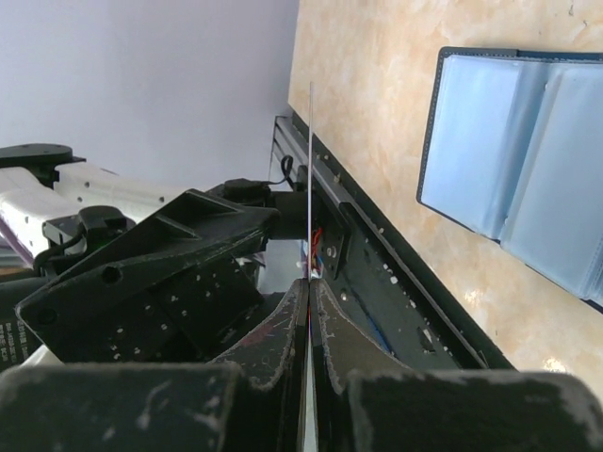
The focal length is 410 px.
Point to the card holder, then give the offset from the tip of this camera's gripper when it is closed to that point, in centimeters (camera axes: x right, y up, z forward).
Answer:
[562, 180], offset (11.4, 4.2, 2.8)

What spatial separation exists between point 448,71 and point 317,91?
32.3cm

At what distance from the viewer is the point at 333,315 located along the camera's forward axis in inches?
4.06

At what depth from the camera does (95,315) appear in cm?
20.0

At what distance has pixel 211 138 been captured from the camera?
2.460ft

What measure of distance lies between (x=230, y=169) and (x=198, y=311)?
58.8 centimetres

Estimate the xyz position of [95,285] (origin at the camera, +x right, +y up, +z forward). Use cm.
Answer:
(-9.6, -2.8, 19.5)

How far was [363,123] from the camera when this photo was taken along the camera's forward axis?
16.29 inches

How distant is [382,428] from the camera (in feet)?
0.097

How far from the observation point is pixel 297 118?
25.52 inches

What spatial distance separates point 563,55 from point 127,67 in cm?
64.0

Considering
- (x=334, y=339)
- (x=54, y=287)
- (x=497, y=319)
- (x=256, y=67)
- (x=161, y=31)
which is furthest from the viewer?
(x=256, y=67)

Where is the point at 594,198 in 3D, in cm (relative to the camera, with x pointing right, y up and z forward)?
(12.1, 1.1, 16.1)

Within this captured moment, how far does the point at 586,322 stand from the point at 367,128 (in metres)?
0.270

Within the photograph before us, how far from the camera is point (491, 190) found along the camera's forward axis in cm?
22.3

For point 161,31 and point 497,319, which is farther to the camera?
point 161,31

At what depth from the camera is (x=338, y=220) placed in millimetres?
456

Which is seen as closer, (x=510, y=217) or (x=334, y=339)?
(x=334, y=339)
